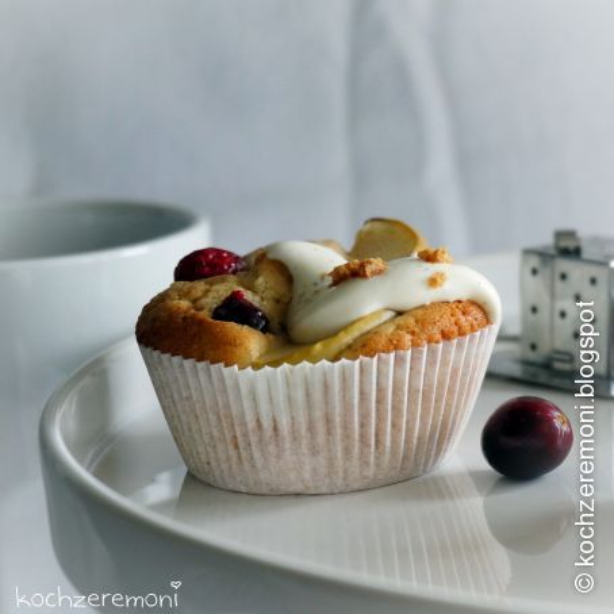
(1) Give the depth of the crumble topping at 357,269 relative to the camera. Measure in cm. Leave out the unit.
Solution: 36.1
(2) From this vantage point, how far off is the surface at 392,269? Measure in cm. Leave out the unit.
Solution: 36.3
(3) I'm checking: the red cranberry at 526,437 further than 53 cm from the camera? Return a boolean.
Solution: false
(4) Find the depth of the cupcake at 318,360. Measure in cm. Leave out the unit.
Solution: 35.4
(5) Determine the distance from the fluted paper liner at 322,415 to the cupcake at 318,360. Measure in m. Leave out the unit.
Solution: 0.012
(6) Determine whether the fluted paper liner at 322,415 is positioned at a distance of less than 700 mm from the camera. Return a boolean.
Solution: true
